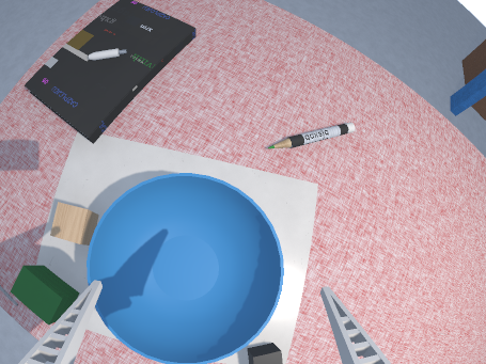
Only counting the approach direction, the block located at [74, 223] is forward of the fingertip plane by 124 mm.
Straight-line range from the fingertips to the block located at [44, 293]: 206 mm.
In the gripper's forward direction, the gap from the tips to the marker measures 238 mm.
The distance from the fingertips to the bowl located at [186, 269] is 173 mm.
